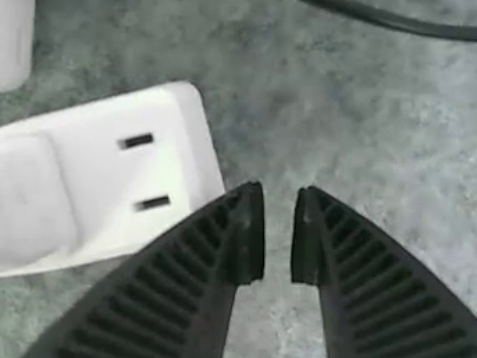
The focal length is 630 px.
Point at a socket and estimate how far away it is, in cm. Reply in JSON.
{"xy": [136, 153], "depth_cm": 11.8}
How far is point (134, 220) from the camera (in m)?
0.119
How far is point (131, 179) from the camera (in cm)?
11.8
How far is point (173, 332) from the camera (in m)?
0.088
